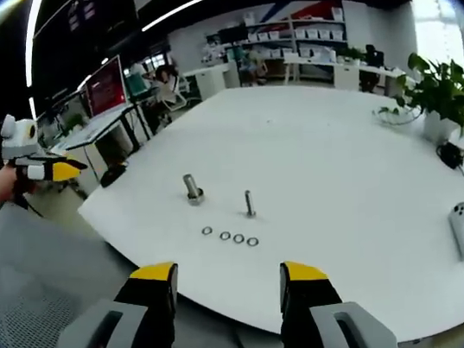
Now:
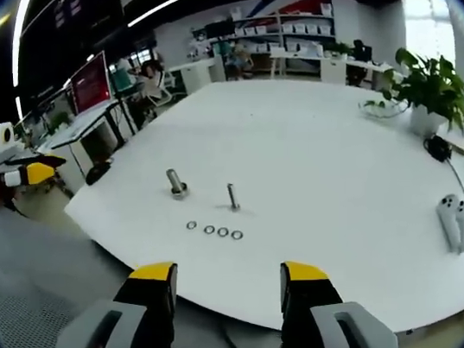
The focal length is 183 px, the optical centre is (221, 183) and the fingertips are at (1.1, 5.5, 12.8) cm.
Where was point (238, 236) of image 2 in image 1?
[254, 242]
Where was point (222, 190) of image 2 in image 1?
[239, 197]
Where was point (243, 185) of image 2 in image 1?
[259, 191]
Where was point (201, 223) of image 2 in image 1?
[217, 229]
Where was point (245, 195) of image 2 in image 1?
[262, 202]
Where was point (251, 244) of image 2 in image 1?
[265, 251]
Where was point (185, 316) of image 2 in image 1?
[197, 321]
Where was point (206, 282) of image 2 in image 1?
[220, 288]
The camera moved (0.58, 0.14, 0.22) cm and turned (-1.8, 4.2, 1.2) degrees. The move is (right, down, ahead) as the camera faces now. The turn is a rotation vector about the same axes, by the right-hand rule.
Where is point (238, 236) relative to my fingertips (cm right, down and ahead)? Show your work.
In image 1: (254, 242)
Lens distortion: small
Corrected for the turn = (254, 242) rotated by (1.8, -4.2, -1.2) degrees = (241, 235)
Disparity in x = 241 - 238 = 3 px, too small to triangulate
Depth by eye ~ 28.8 cm
Right of the camera ~ 2.8 cm
Down from the camera ~ 8.5 cm
Offset = (right, down, depth) - fingertips = (2.8, 8.5, 28.8) - (1.1, 5.5, 12.8) = (1.7, 3.0, 16.0) cm
Between the fingers? no
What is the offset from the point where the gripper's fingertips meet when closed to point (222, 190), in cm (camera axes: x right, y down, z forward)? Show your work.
In image 1: (239, 197)
Lens distortion: small
Corrected for the turn = (239, 197) rotated by (1.8, -4.2, -1.2) degrees = (226, 191)
Disparity in x = 226 - 222 = 4 px, too small to triangulate
Depth by eye ~ 37.2 cm
Right of the camera = (x - centre x) * depth / focal length = (222 - 221) * 37.2 / 183 = 0.2 cm
Down from the camera = (y - centre y) * depth / focal length = (190 - 183) * 37.2 / 183 = 1.4 cm
Offset = (right, down, depth) - fingertips = (0.2, 1.4, 37.2) - (1.1, 5.5, 12.8) = (-0.9, -4.1, 24.4) cm
Between the fingers? no
